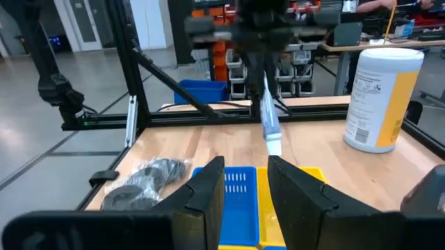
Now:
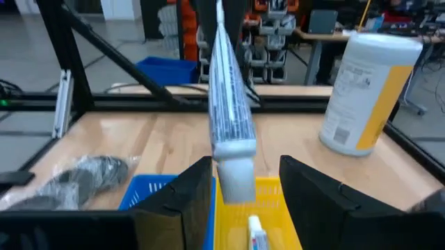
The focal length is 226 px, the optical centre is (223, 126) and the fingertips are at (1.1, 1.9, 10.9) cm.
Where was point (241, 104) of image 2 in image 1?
[270, 113]
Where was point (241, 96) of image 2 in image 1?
[270, 107]
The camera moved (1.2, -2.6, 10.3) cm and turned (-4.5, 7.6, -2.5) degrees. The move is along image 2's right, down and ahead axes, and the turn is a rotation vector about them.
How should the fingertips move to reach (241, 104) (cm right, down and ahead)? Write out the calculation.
Same point in image 1: (270, 113)
Lens distortion: small
With the camera's turn undone = (270, 113) rotated by (4.5, -7.6, 2.5) degrees = (241, 97)
Disparity in y = 97 - 104 = -7 px, too small to triangulate
Depth ≈ 10.1 cm
Right of the camera = (x - centre x) * depth / focal length = (241 - 223) * 10.1 / 226 = 0.8 cm
Down from the camera = (y - centre y) * depth / focal length = (104 - 126) * 10.1 / 226 = -1.0 cm
Offset = (right, down, depth) - fingertips = (0.8, -1.0, 10.1) - (1.1, 1.9, 10.9) = (-0.3, -2.9, -0.8) cm
Is that point where the fingertips would close? no
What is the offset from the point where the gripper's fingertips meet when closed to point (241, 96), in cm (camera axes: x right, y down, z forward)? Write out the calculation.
Same point in image 1: (270, 107)
Lens distortion: too large to triangulate
Depth ≈ 10.2 cm
Right of the camera = (x - centre x) * depth / focal length = (241 - 223) * 10.2 / 226 = 0.8 cm
Down from the camera = (y - centre y) * depth / focal length = (96 - 126) * 10.2 / 226 = -1.4 cm
Offset = (right, down, depth) - fingertips = (0.8, -1.4, 10.2) - (1.1, 1.9, 10.9) = (-0.3, -3.3, -0.7) cm
Is that point where the fingertips would close? no
